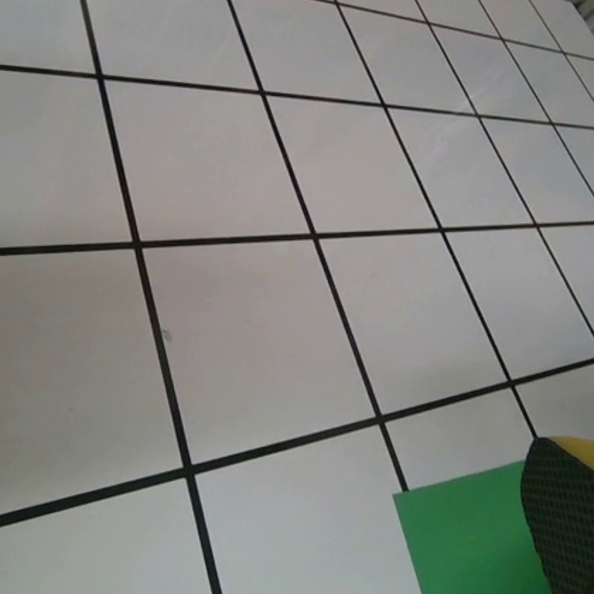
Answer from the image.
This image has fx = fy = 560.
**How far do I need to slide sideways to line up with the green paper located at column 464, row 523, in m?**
0.100 m to the right

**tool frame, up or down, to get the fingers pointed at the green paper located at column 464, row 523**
Down

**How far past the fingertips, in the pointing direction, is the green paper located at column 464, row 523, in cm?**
Approximately 10.9 cm

